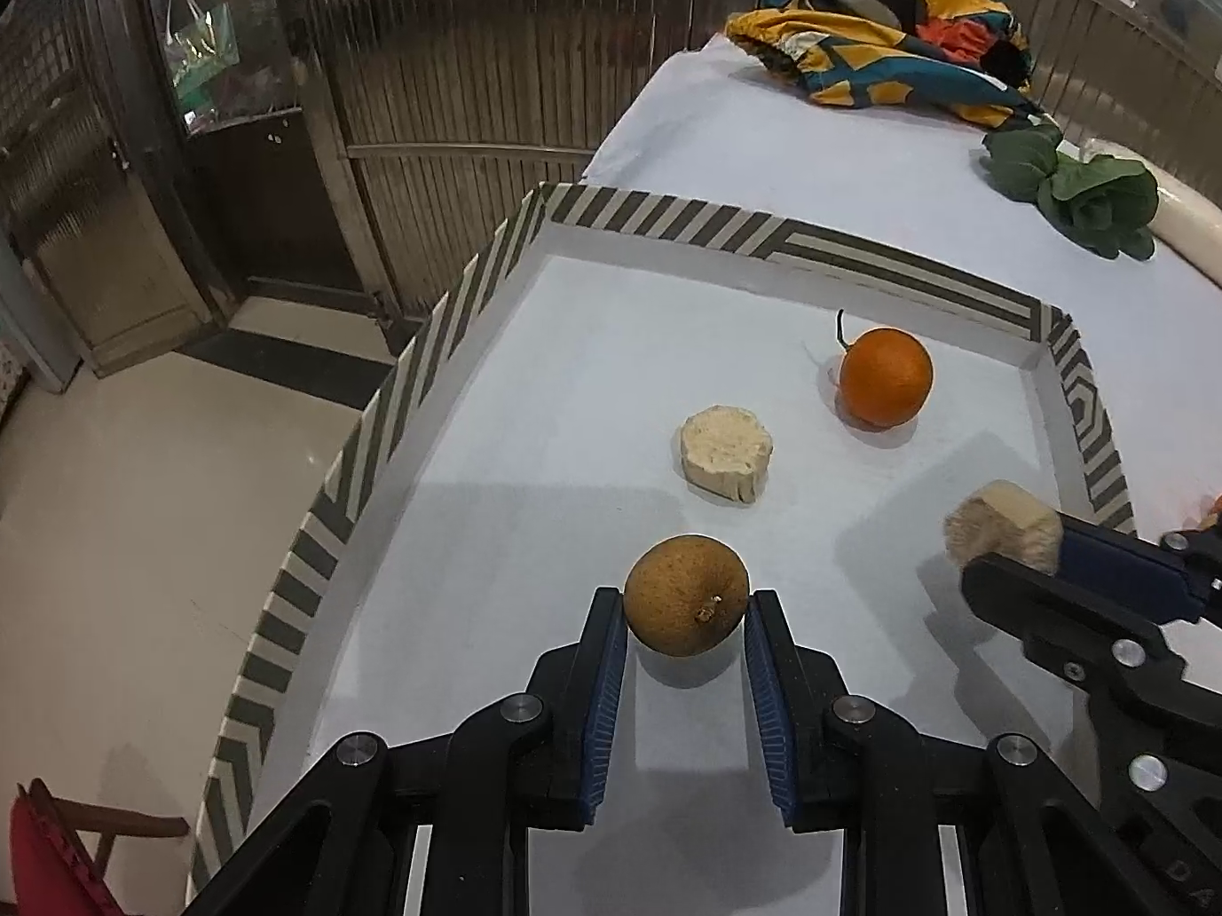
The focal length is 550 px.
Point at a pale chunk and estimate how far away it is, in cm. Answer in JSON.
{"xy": [725, 453], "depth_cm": 15.2}
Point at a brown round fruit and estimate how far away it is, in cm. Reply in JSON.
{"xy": [687, 592], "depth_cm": 10.8}
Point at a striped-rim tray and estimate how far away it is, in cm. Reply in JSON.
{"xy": [902, 267], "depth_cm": 18.7}
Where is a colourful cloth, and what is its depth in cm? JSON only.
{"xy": [894, 32], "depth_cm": 31.0}
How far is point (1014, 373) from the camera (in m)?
0.202
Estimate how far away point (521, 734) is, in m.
0.073
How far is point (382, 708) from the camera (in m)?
0.121
